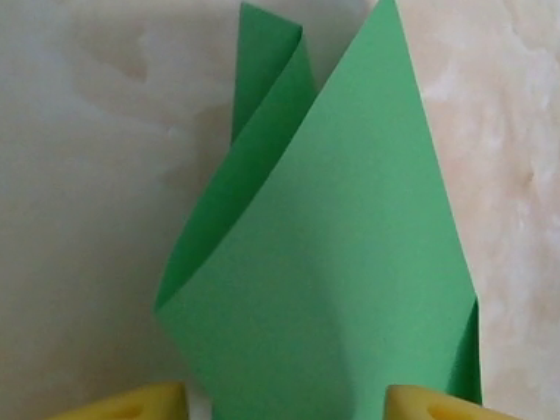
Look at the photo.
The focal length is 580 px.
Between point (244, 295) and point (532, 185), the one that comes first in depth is point (244, 295).
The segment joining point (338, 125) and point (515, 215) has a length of 11.8 centimeters.
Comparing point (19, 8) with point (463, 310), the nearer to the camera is point (19, 8).
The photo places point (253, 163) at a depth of 11.1 centimeters.
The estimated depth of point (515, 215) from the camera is 19.4 centimeters.
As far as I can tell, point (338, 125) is 9.9 centimeters from the camera.
